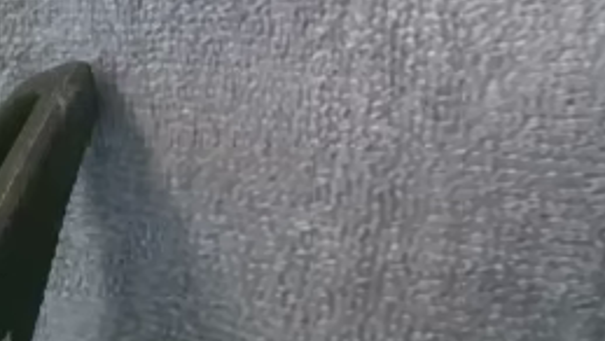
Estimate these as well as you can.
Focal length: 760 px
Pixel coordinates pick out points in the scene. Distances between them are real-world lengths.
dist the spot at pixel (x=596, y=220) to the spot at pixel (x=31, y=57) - 0.092 metres
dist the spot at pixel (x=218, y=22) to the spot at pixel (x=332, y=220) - 0.034 metres
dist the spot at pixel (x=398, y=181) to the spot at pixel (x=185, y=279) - 0.036 metres
